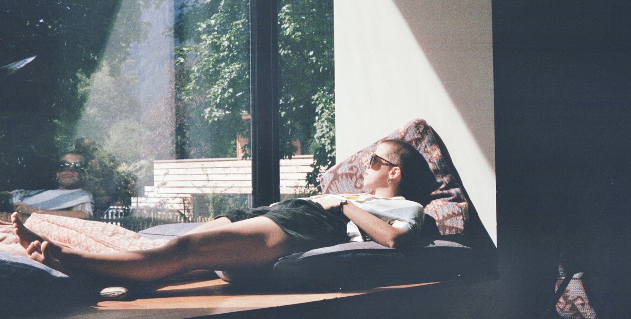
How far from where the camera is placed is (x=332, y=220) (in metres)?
1.57

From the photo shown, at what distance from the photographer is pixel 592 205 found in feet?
6.24

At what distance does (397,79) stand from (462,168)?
71 centimetres

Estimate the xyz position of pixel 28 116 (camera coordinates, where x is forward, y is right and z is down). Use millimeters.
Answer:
(2389, -1545, -231)

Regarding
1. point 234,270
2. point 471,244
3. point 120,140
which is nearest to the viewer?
point 234,270

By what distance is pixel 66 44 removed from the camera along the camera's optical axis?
250 cm

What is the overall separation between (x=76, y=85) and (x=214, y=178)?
97 centimetres

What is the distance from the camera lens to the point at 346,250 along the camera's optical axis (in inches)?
54.5

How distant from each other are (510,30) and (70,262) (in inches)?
71.8

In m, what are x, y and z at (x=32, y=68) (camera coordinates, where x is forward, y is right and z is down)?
(2.40, -1.53, -0.49)

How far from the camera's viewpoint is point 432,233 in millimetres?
1642

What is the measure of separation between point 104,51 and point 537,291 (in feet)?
8.46

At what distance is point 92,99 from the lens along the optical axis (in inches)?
99.5

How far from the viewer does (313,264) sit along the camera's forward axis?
1.34 metres

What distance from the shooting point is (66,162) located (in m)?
2.45

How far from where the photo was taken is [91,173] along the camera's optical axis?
2.54 meters

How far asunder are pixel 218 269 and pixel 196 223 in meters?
0.85

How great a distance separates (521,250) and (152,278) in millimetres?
1456

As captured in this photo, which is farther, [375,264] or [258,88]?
[258,88]

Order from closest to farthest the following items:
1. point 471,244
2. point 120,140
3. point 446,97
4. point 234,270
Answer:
point 234,270 < point 471,244 < point 446,97 < point 120,140

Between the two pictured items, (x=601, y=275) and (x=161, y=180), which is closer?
(x=601, y=275)

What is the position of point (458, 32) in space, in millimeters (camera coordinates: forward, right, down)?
(2061, 664, -591)
